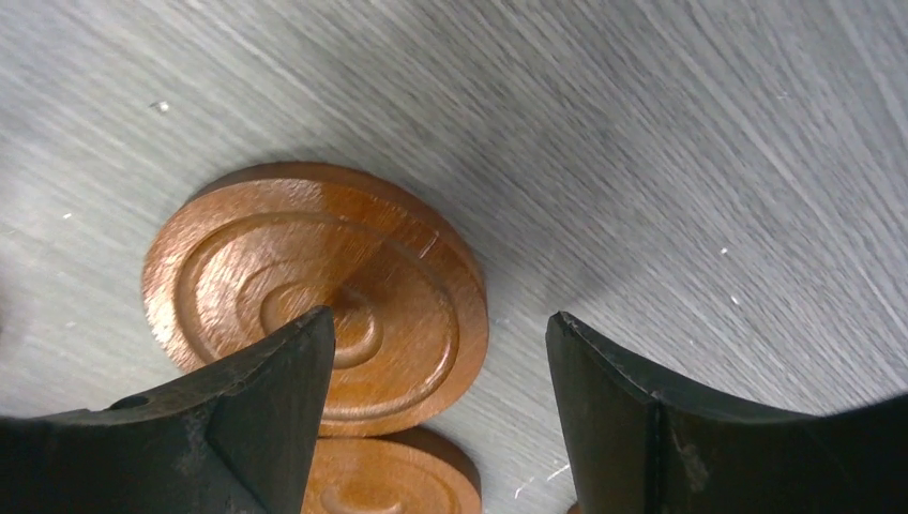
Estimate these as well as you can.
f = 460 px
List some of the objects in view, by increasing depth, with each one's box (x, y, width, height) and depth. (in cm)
1. brown wooden disc: [142, 163, 346, 273]; 13.7 cm
2. brown wooden disc: [302, 428, 180, 86]; 19.7 cm

